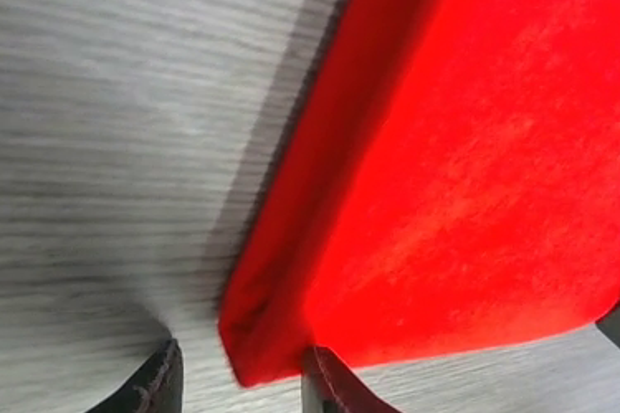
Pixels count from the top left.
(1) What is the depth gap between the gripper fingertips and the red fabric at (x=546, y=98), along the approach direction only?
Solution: 2.0 in
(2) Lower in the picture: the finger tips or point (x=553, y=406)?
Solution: Point (x=553, y=406)
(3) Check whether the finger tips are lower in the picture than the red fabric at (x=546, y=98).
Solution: Yes
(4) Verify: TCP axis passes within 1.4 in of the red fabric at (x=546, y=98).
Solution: No
